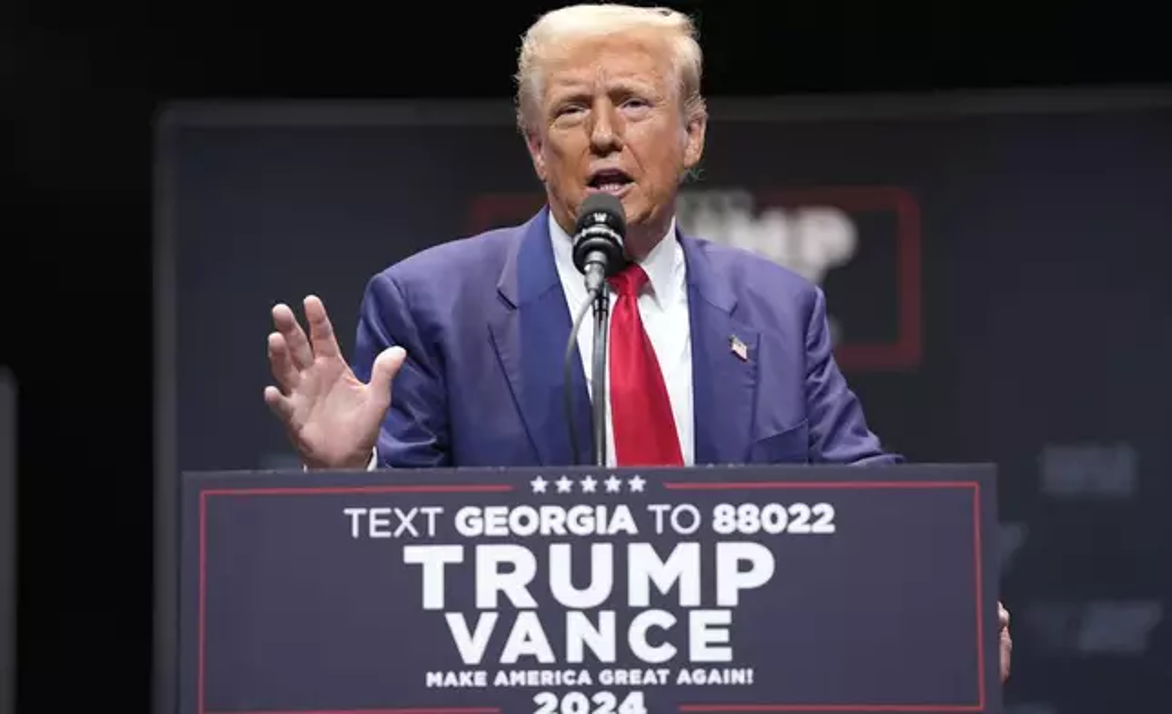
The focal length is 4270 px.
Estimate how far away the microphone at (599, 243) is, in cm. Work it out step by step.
Edges: (596, 192), (597, 296)
Physical size across the line of sight ≈ 10.9 cm
Size in pixels = sqrt((597 - 596)^2 + (296 - 192)^2) = 104 px
Distance = focal length * physical size / size in pixels = 4270 * 10.9 / 104 = 447.5 cm
